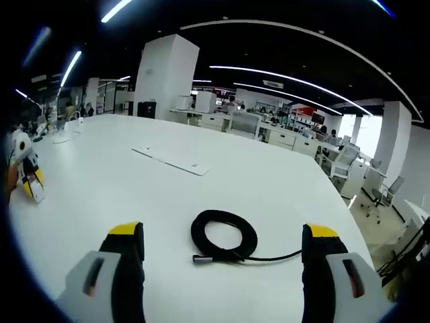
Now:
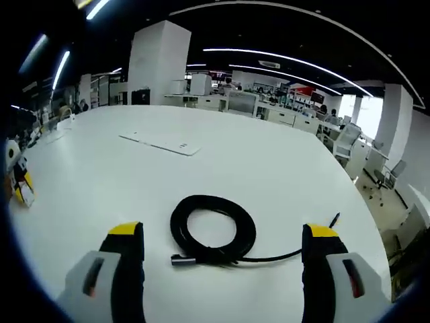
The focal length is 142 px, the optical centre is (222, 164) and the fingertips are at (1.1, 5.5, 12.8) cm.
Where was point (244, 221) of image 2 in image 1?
[248, 231]
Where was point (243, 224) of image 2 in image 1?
[247, 233]
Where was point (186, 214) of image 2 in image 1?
[203, 224]
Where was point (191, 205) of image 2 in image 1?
[207, 218]
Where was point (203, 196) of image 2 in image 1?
[215, 211]
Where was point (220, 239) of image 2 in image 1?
[230, 243]
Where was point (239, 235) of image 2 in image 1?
[244, 241]
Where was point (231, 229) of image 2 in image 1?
[238, 237]
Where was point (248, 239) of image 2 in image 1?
[251, 244]
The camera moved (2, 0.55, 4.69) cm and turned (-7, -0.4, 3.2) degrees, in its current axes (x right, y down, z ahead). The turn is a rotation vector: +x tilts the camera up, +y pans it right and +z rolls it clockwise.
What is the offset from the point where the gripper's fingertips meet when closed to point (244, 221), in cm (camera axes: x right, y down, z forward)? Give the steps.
Same point in image 1: (248, 231)
Lens distortion: too large to triangulate
Depth ≈ 16.1 cm
Right of the camera ≈ 2.7 cm
Down from the camera ≈ 6.9 cm
From the fingertips = (right, down, depth) − fingertips = (2.7, 6.9, 16.1) − (1.1, 5.5, 12.8) = (1.6, 1.4, 3.3) cm
Between the fingers? no
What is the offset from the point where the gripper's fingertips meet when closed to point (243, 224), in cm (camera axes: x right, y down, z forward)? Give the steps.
Same point in image 1: (247, 233)
Lens distortion: too large to triangulate
Depth ≈ 15.7 cm
Right of the camera ≈ 2.5 cm
Down from the camera ≈ 7.1 cm
From the fingertips = (right, down, depth) − fingertips = (2.5, 7.1, 15.7) − (1.1, 5.5, 12.8) = (1.4, 1.6, 2.9) cm
Between the fingers? no
